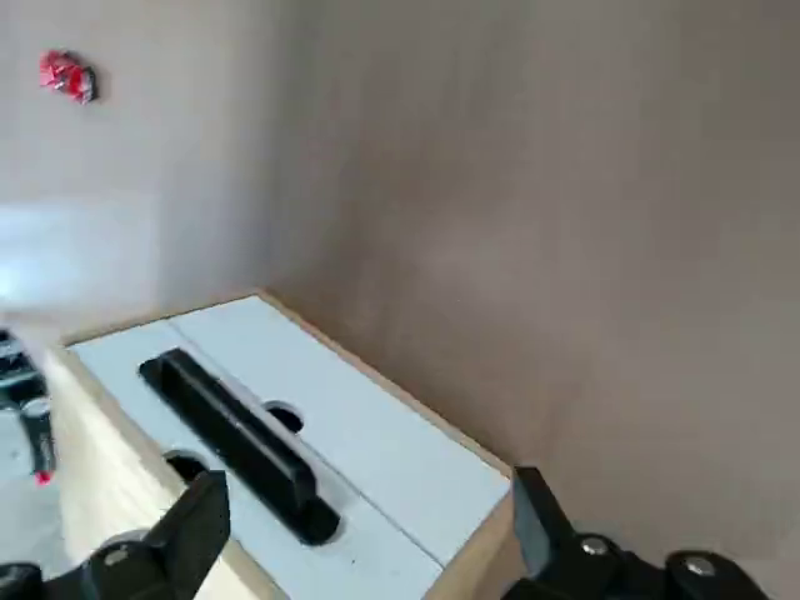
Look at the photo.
- Say whether the black bar handle located at (x=259, y=456) is less than 8 cm from the pincer tips. Write 1 for yes and 0 for no.
= 0
- Per the end effector's camera, does it need to go up or down to point at the drawer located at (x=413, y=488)?
= down
- sideways offset the drawer vs gripper
[centimetres]
= 1.6 to the right
- Would the gripper still be short of the drawer after advancing 12 cm in the direction it points? Write 1 for yes and 0 for no.
= 1
